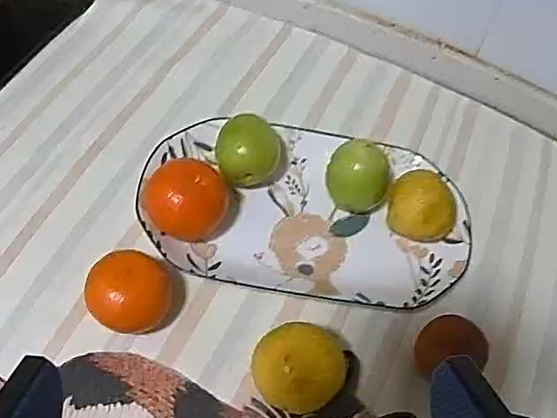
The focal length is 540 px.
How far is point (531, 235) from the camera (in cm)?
45.3
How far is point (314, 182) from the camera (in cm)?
46.1
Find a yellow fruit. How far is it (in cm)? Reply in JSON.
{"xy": [300, 367], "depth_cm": 32.8}
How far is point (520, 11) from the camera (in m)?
0.447
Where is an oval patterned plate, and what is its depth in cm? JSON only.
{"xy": [285, 239], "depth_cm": 43.1}
